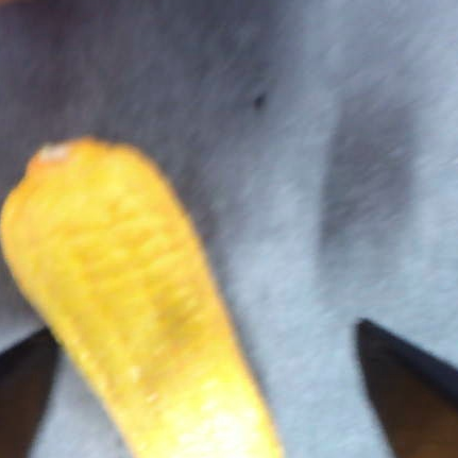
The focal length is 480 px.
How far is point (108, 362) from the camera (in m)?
0.11
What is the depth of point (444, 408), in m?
0.08
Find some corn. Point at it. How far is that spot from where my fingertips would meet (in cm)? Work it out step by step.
Where the fingertips would meet: pixel (208, 336), depth ≈ 13.3 cm
Corn: pixel (136, 324), depth ≈ 10.9 cm
Ahead = object depth − fingertip depth = 10.9 − 13.3 = -2.4 cm
Right of the fingertips ≈ -1.6 cm
Down from the fingertips ≈ -0.7 cm
Total distance = √(ahead² + right² + down²) = √((-2.4)² + (-1.6)² + (-0.7)²) = 3.0 cm
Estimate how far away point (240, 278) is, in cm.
16.0
